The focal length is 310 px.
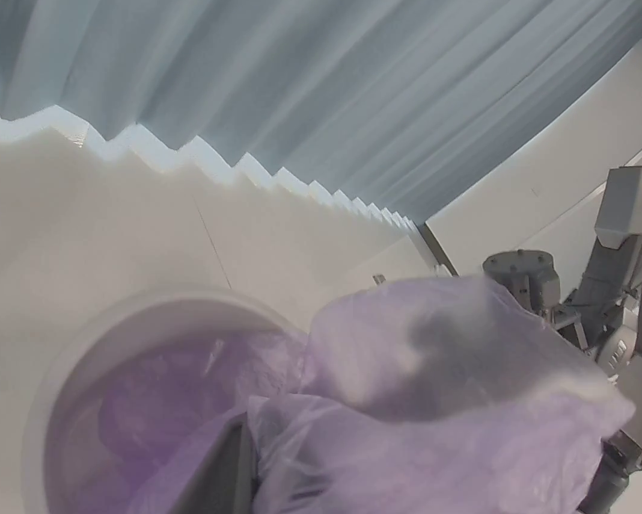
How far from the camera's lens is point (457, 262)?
96.41 inches

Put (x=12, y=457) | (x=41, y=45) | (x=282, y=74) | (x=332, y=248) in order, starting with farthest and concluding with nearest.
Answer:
1. (x=332, y=248)
2. (x=282, y=74)
3. (x=41, y=45)
4. (x=12, y=457)

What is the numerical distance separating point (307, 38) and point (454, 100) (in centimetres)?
77.1

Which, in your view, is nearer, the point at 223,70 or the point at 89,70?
the point at 89,70

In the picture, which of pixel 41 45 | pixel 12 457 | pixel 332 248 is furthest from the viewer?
pixel 332 248

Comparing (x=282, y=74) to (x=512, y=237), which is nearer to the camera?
(x=282, y=74)

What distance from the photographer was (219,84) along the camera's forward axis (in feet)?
1.938

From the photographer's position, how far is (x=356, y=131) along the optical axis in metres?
1.063

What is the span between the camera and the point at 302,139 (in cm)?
94.6

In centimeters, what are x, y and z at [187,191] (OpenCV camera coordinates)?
(-31.7, -16.0, 69.2)

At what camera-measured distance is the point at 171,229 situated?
0.591m

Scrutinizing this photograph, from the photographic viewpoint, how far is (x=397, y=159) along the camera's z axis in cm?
137.9

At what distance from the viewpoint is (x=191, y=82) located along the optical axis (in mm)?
585

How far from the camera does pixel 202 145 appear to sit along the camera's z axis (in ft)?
2.686

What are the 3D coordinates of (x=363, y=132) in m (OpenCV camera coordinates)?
(0.163, -0.442, 1.089)

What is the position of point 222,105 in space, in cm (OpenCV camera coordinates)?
(-24.8, -40.7, 74.9)

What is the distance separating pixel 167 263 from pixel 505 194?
7.995 ft

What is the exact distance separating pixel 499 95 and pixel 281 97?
3.765 ft

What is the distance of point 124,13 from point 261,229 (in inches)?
24.03

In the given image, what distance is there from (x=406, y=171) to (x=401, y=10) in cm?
88.6

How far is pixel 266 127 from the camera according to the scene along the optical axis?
2.567 feet

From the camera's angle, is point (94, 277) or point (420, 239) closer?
point (94, 277)

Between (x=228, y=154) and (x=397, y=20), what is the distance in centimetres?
59.8
